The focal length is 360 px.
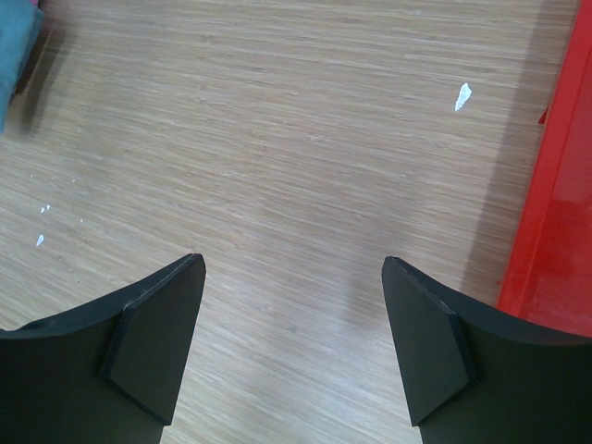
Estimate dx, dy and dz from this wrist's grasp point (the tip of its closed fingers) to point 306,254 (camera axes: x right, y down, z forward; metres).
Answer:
(0.012, 0.015, 0.211)

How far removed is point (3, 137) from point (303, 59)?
47.1cm

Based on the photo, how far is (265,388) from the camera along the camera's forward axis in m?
0.346

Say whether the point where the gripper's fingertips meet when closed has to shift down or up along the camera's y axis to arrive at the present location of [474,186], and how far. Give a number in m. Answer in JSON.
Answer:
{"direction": "up", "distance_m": 0.050}

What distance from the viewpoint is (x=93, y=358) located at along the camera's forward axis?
0.234ft

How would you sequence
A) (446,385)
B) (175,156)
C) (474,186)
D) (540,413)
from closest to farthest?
1. (540,413)
2. (446,385)
3. (474,186)
4. (175,156)

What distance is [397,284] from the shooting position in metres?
0.130

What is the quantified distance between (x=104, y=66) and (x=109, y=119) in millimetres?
88

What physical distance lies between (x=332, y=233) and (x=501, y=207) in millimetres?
152

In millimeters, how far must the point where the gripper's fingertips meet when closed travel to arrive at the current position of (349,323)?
207

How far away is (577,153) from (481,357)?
318mm

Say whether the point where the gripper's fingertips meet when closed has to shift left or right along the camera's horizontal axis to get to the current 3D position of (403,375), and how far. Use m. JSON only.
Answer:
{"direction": "right", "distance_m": 0.038}

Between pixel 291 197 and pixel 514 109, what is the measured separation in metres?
0.224

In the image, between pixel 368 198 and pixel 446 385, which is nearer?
pixel 446 385

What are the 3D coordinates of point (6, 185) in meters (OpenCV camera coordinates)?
(-0.419, -0.052, 0.515)

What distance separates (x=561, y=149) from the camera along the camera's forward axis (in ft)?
0.794

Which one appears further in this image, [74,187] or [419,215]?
[74,187]

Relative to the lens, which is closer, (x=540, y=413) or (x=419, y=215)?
(x=540, y=413)

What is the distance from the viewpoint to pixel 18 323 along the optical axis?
45.6 centimetres

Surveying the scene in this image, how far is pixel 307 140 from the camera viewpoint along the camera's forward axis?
15.14 inches

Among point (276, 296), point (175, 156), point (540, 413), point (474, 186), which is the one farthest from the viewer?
point (175, 156)

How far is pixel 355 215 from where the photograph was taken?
35.3cm

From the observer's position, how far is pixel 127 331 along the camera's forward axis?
0.085 metres

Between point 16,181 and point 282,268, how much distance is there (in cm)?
42.5

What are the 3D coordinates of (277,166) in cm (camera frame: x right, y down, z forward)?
(-2.1, -6.0, 38.9)

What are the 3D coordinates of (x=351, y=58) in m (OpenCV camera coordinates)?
(0.058, -0.175, 0.388)

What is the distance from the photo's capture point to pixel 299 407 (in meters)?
0.333
